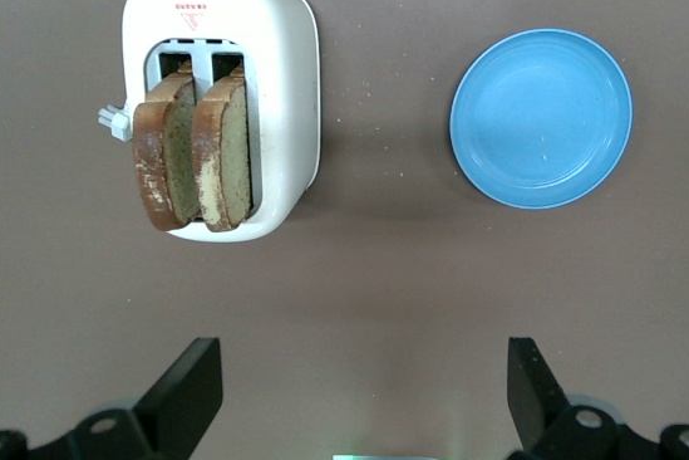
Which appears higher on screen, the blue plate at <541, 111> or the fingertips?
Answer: The blue plate at <541, 111> is higher in the image.
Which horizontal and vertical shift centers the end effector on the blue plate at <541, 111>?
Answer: Shift 172 mm to the right and 87 mm up.
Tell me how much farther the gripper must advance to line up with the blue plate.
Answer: About 392 mm, forward only.
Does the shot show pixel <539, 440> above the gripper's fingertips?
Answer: No.
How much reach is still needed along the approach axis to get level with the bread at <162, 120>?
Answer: Approx. 172 mm.
